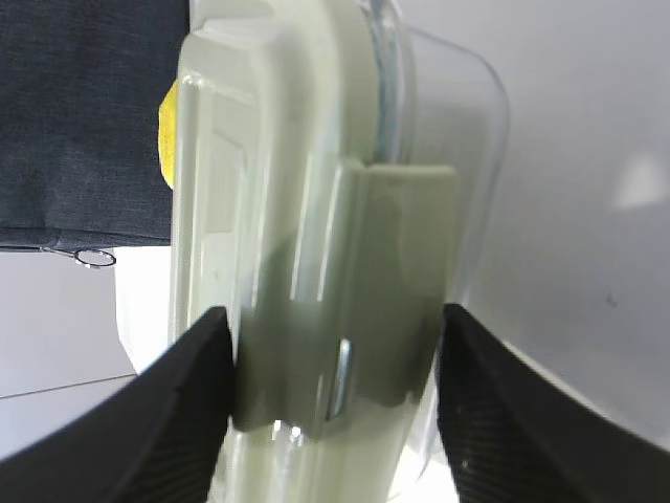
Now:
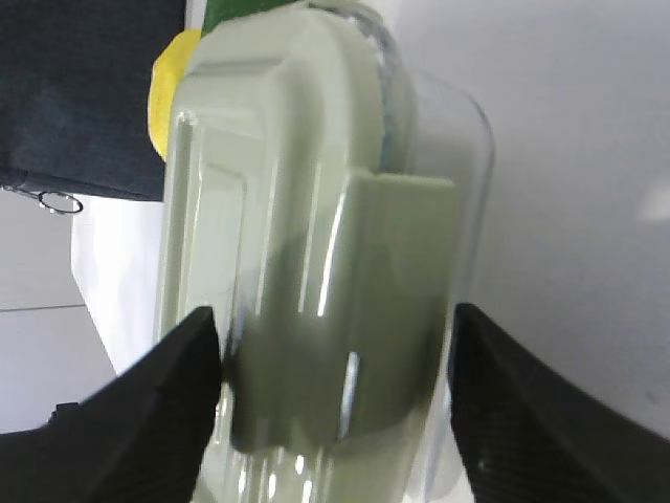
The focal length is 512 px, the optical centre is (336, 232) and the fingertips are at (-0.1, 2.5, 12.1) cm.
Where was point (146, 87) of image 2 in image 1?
[156, 133]
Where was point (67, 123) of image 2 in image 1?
[92, 179]
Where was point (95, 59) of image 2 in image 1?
[112, 118]
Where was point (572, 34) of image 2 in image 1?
out of view
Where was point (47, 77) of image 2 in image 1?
[71, 139]
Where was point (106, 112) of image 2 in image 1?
[126, 165]
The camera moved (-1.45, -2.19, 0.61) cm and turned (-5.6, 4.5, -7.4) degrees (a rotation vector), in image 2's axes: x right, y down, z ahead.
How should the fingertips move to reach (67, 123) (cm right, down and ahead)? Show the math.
Match in image 1: (92, 179)
Lens distortion: small
With the camera's turn undone = (92, 179) rotated by (5.6, -4.5, 7.4) degrees = (48, 89)
Parallax in y = 89 − 123 = -34 px
Pixels from centre = 89 − 232 = -143 px
Depth = (focal length × move down − pixels from centre × move ahead) / parallax = (512 × (-2.19) − (-143) × 0.61) / (-34) = (-1121.28 − (-87.23)) / (-34) = -1034.05 / (-34) = 30.4 cm
Right of the camera = (x − centre x) × depth / focal length = (67 − 336) × 30.4 / 512 = -16.0 cm
Down from the camera = (y − centre y) × depth / focal length = (123 − 232) × 30.4 / 512 = -6.5 cm
From the fingertips = (right, down, depth) − fingertips = (-16.0, -6.5, 30.4) − (-0.1, 2.5, 12.1) = (-15.9, -9.0, 18.3) cm
Between the fingers? no
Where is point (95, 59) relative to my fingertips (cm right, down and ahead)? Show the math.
Match in image 1: (112, 118)
Lens distortion: small
With the camera's turn undone = (112, 118) rotated by (5.6, -4.5, 7.4) degrees = (76, 26)
Parallax in y = 26 − 59 = -33 px
Pixels from centre = 26 − 232 = -206 px
Depth = (focal length × move down − pixels from centre × move ahead) / parallax = (512 × (-2.19) − (-206) × 0.61) / (-33) = (-1121.28 − (-125.66)) / (-33) = -995.62 / (-33) = 30.2 cm
Right of the camera ≈ -14.0 cm
Down from the camera ≈ -10.1 cm
From the fingertips = (right, down, depth) − fingertips = (-14.0, -10.1, 30.2) − (-0.1, 2.5, 12.1) = (-13.9, -12.6, 18.1) cm
Between the fingers? no
